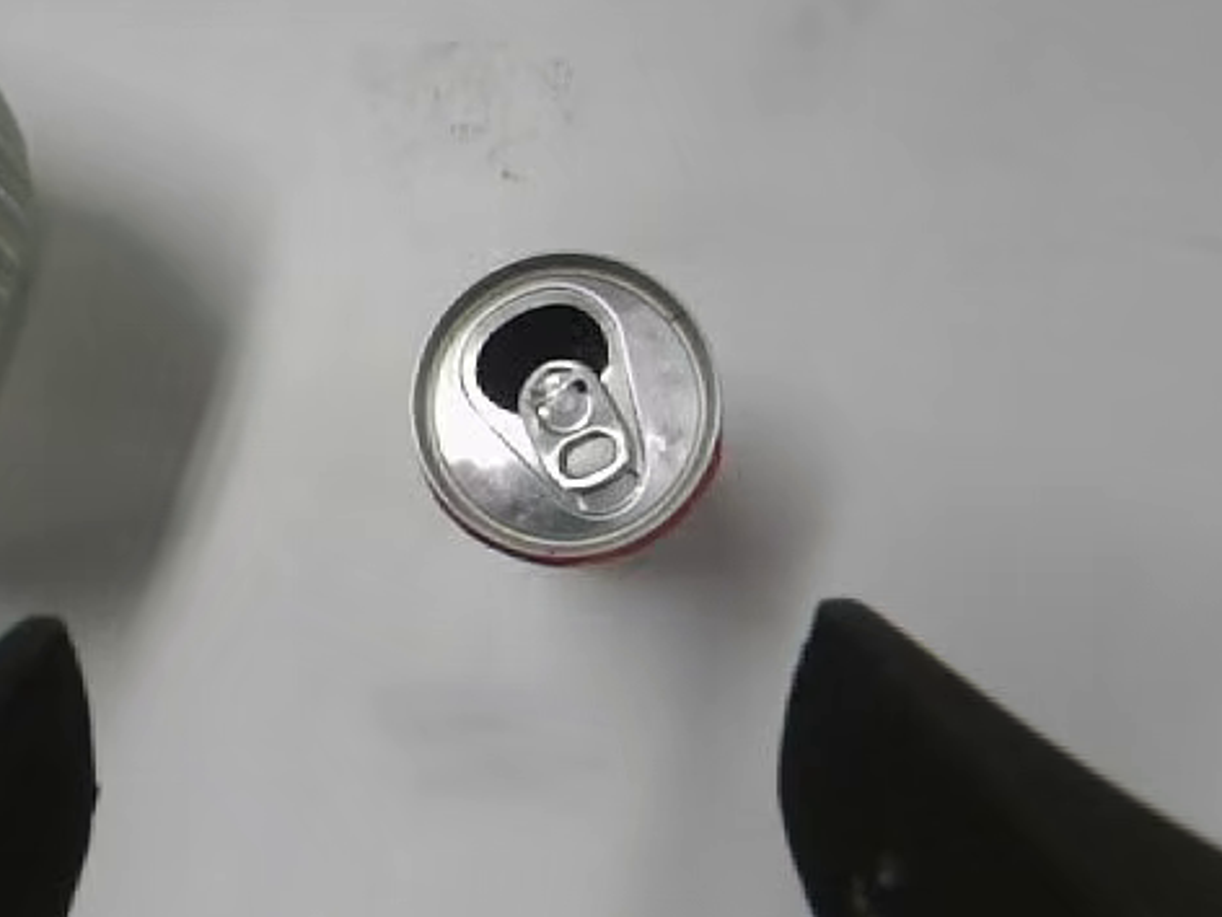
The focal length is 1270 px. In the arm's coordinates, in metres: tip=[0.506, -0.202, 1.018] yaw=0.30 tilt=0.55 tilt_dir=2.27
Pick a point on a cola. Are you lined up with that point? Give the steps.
Cola: at (565, 407)
Going straight down, the gripper lands at: (621, 608)
Offset right in the picture ≈ 0.002 m
Offset up in the picture ≈ 0.039 m
Picture right, in the arm's axes = (cos(yaw), sin(yaw)) = (cos(0.30), sin(0.30)) = (0.955, 0.296)
Picture up, in the arm's axes = (-sin(yaw), cos(yaw)) = (-0.296, 0.955)
Move = offset right × picture right + offset up × picture up = 0.002 × (0.955, 0.296) + 0.039 × (-0.296, 0.955) = (-0.010, 0.038) m
New position = tip + move = (0.506, -0.202) + (-0.010, 0.038) = (0.496, -0.164) m
Distance to move = √((-0.010)² + 0.038²) = 0.039 m
Lined up (within 0.02 m)? 0.039 ≥ 0.02, so no
